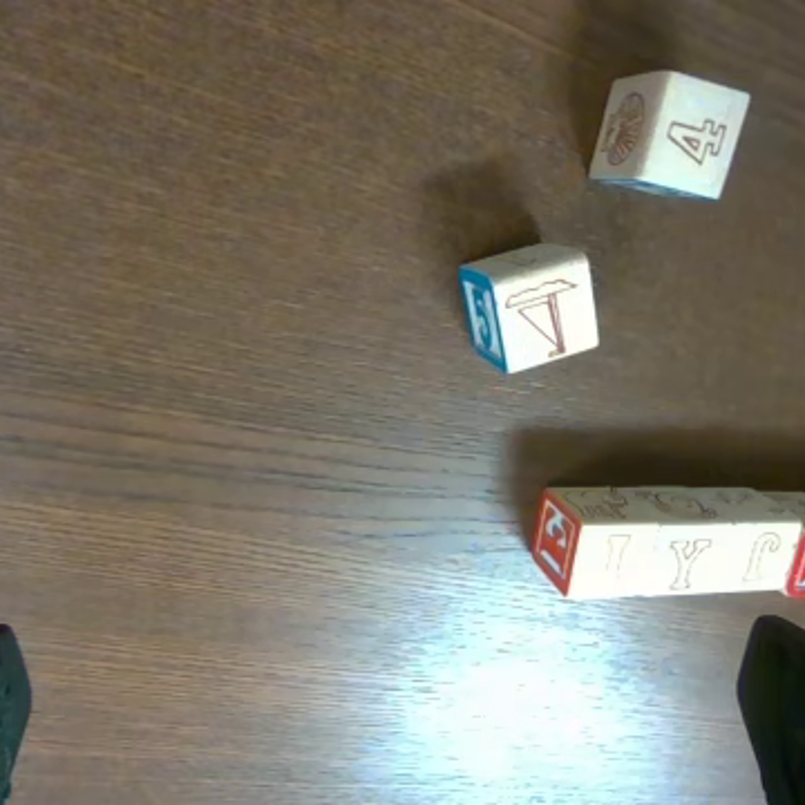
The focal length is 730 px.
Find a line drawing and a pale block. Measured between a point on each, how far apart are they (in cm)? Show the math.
Line drawing: pixel (537, 298), depth: about 21.2 cm
Pale block: pixel (671, 124), depth: about 20.5 cm
Offset across the image: about 6.1 cm
Depth offset = 21.2 - 20.5 = 0.7 cm
Straight-line distance = sqrt(offset across the image^2 + depth offset^2) = sqrt(6.1^2 + 0.7^2) = 6.1 cm
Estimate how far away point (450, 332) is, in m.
0.241
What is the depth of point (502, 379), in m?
0.251
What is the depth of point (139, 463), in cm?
23.0
